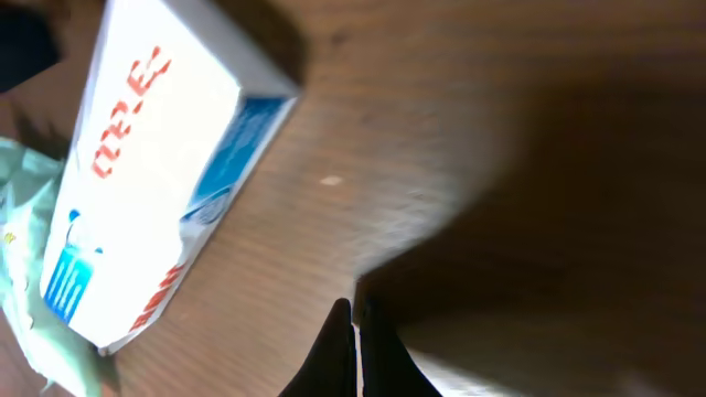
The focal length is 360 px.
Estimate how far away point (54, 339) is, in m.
0.16
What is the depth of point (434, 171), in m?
0.08
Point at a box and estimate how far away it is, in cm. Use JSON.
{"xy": [154, 165], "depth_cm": 9.2}
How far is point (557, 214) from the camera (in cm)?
7.1
